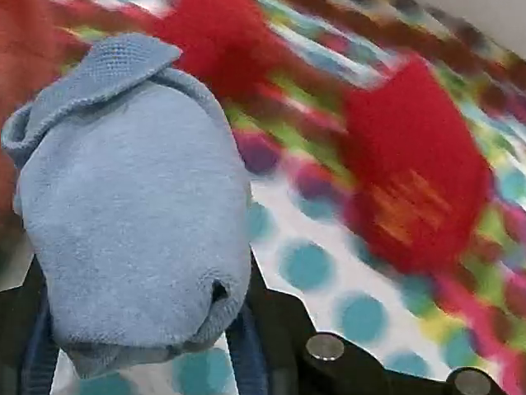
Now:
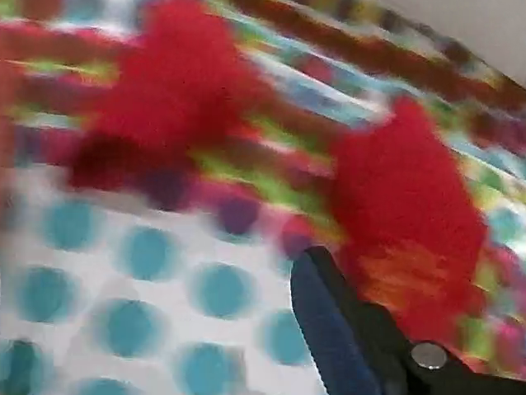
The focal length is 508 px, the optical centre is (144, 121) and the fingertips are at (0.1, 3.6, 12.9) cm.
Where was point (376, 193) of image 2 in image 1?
[386, 140]
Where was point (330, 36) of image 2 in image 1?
[348, 16]
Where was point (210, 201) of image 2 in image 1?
[235, 145]
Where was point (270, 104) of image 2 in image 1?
[291, 68]
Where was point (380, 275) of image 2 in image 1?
[390, 209]
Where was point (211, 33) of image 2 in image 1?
[238, 7]
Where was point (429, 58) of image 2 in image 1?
[441, 37]
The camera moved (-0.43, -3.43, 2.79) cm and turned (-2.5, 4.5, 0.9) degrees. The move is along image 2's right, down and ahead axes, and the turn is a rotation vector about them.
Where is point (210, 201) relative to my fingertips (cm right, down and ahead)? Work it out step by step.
In image 1: (235, 145)
Lens distortion: small
With the camera's turn undone = (235, 145) rotated by (2.5, -4.5, -0.9) degrees = (194, 122)
Disparity in y = 122 - 201 = -79 px
Pixels from centre = 122 - 121 = 1 px
Depth = (focal length × move down - pixels from centre × move ahead) / disparity = (508 × (-3.43) - 1 × 2.79) / (-79) = (-1742.44 - 2.79) / (-79) = -1745.23 / (-79) = 22.1 cm
Right of the camera = (x - centre x) × depth / focal length = (210 - 144) × 22.1 / 508 = 2.9 cm
Down from the camera = (y - centre y) × depth / focal length = (201 - 121) × 22.1 / 508 = 3.5 cm
From the fingertips = (right, down, depth) - fingertips = (2.9, 3.5, 22.1) - (0.1, 3.6, 12.9) = (2.8, -0.1, 9.2) cm
If I closed now, would that point be between the fingertips? no
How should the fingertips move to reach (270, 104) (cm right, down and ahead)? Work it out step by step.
In image 1: (291, 68)
Lens distortion: small
With the camera's turn undone = (291, 68) rotated by (2.5, -4.5, -0.9) degrees = (248, 45)
Disparity in y = 45 - 104 = -59 px
Pixels from centre = 45 - 121 = -76 px
Depth = (focal length × move down - pixels from centre × move ahead) / disparity = (508 × (-3.43) - (-76) × 2.79) / (-59) = (-1742.44 - (-212.04)) / (-59) = -1530.4 / (-59) = 25.9 cm
Right of the camera ≈ 6.6 cm
Down from the camera ≈ -0.9 cm
From the fingertips = (right, down, depth) - fingertips = (6.6, -0.9, 25.9) - (0.1, 3.6, 12.9) = (6.5, -4.5, 13.0) cm
If I closed now, would that point be between the fingertips? no
